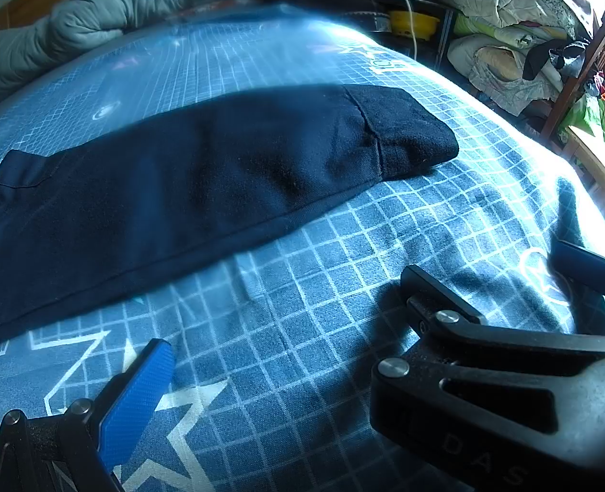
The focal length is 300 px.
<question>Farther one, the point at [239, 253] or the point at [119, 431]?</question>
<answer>the point at [239, 253]</answer>
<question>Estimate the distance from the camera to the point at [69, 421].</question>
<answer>58 mm</answer>
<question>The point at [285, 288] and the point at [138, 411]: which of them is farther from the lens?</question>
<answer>the point at [285, 288]</answer>
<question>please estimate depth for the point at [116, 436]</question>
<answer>64 mm</answer>
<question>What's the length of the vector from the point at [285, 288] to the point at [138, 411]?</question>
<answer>79 mm</answer>
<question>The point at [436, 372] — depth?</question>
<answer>67 mm</answer>
